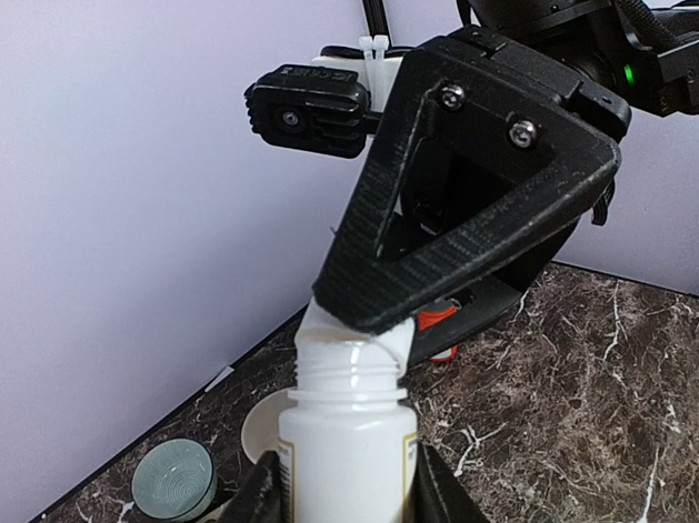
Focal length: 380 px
[request] Could you estimate how far the white bottle at (349, 452) is from the camera?
[reply] It's roughly 3 in from the lens.
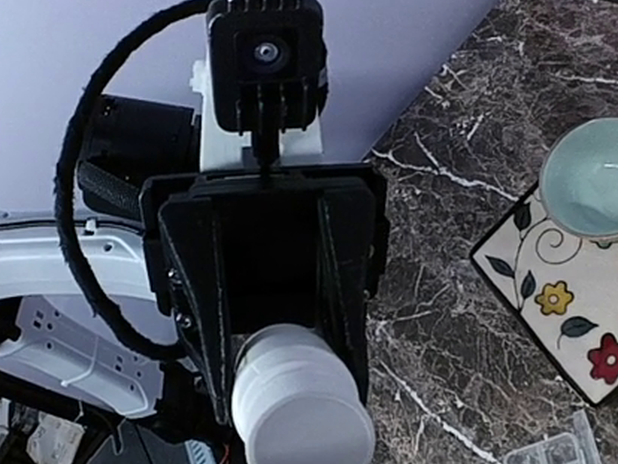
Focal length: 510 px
[request] Could you estimate how far the surface at (197, 296) is from the camera?
[reply] It's roughly 6 in from the lens.
